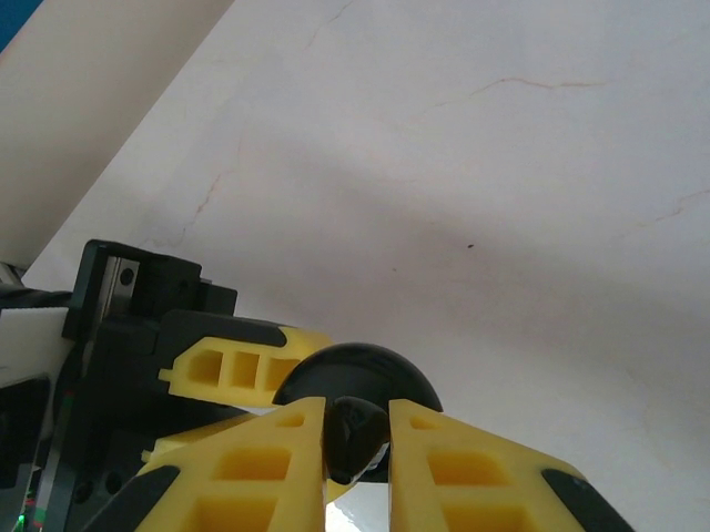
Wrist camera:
If I'm looking through this camera, how far away is the glossy lid at column 355, row 377? Measure in cm. Tell me briefly.
Looks like 11.3cm.
Can you see whether point column 658, row 218 or point column 624, row 461 is farther from the camera? Tell me briefly.
Point column 658, row 218 is more distant.
Check whether point column 698, row 307 lies at a greater depth than point column 134, row 103. Write 1 for yes and 0 for no.
0
Tell me the distance from the camera to point column 531, row 207. Measure in cm. Tell me briefly.
Close to 28.5cm.
How far off is point column 519, row 477 from whoever took this picture? Measure in cm. Tell me briefly.
Estimated at 6.1cm.
Give the depth of point column 140, row 68 relative to the camera. Measure in cm. Tell me briefly.
57.9cm or so.
how far apart the glossy lid at column 355, row 377 and point column 519, row 477
Measure in cm. Tell me briefly.
I'd say 5.7cm.
